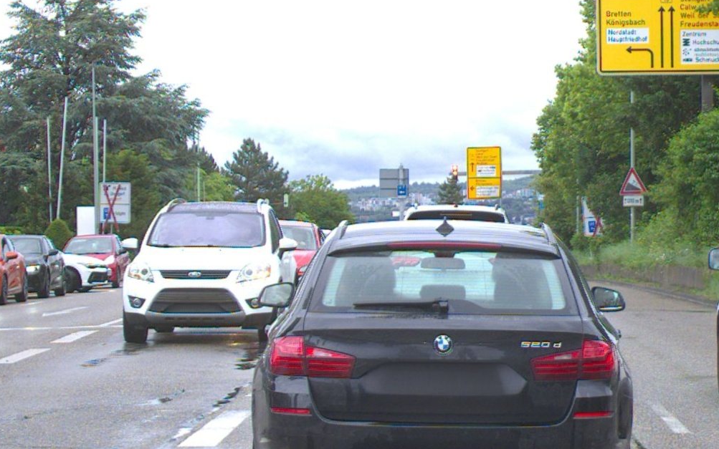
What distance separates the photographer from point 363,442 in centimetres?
1077

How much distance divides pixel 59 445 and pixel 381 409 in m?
5.82

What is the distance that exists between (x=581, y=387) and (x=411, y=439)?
2.56ft

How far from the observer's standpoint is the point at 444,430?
35.3 ft

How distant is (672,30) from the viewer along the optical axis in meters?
57.3

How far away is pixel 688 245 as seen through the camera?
6661 centimetres

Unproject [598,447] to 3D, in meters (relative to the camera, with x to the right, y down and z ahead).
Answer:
(1.05, 0.98, 10.80)

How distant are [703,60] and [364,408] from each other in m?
47.4

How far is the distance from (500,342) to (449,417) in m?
0.40

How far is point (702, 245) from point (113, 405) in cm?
4397

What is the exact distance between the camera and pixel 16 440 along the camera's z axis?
16386mm

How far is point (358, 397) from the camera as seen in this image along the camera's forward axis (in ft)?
35.4

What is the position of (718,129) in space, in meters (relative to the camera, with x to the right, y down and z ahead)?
(7.89, -2.07, 53.64)

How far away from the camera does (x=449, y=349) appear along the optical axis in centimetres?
1072

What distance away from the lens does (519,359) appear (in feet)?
35.4

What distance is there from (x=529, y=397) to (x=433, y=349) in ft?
1.53

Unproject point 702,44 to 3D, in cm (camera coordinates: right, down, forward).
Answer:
(804, -419, 5727)

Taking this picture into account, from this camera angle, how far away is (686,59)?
57.3 metres
